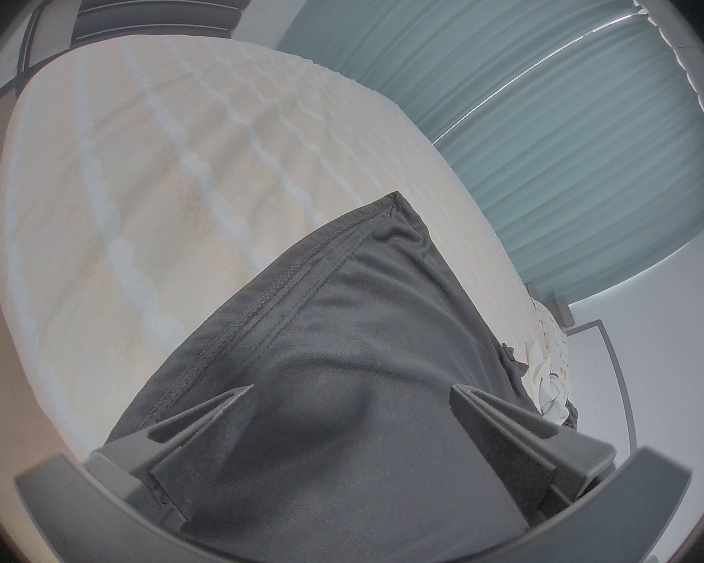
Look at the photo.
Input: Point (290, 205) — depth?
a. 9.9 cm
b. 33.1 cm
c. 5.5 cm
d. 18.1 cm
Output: d.
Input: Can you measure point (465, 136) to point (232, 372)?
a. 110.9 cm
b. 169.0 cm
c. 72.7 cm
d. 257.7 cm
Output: b.
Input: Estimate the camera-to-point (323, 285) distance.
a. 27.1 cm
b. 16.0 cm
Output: b.
